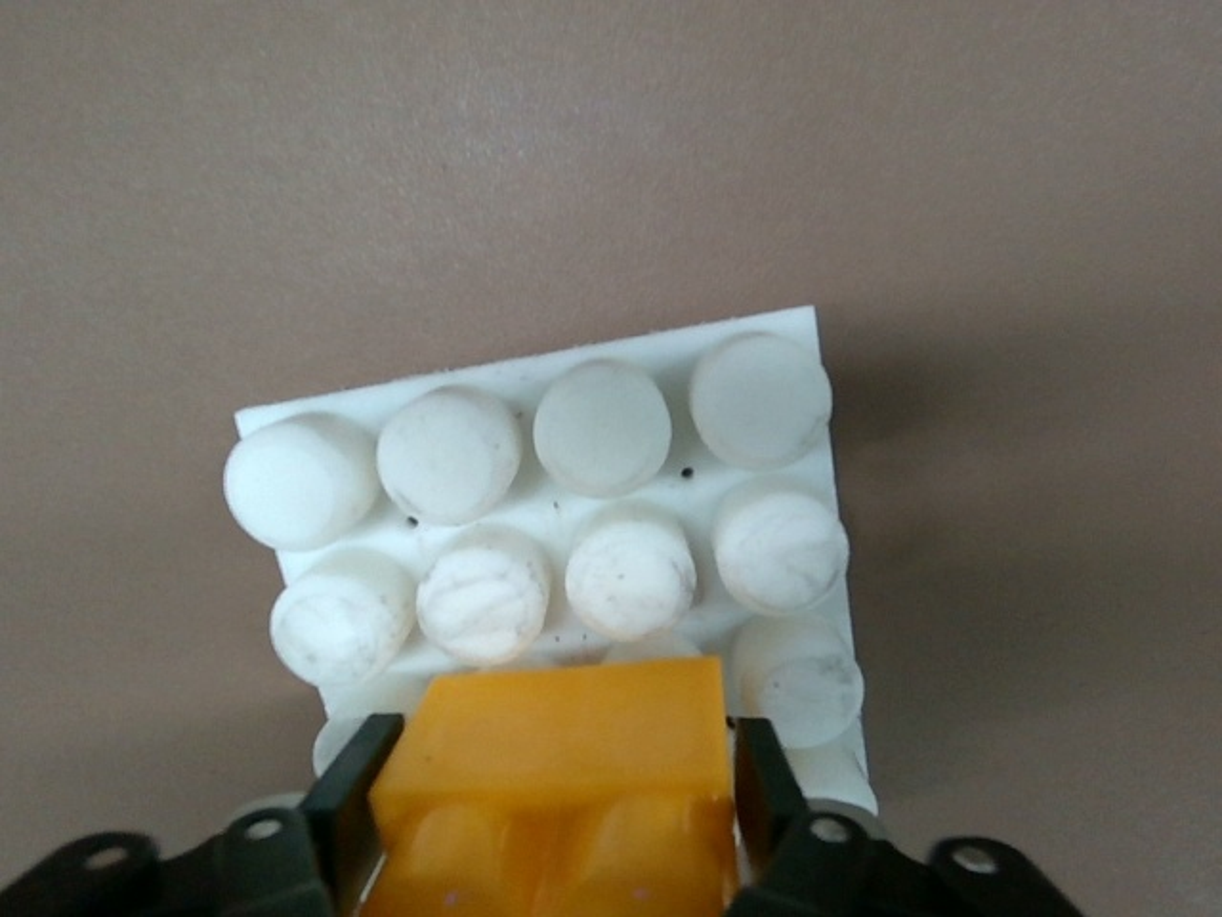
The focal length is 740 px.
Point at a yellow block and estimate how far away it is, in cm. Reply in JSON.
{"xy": [556, 767], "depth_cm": 12.2}
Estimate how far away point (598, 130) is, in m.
0.149
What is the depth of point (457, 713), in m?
0.138
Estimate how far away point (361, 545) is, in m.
0.159
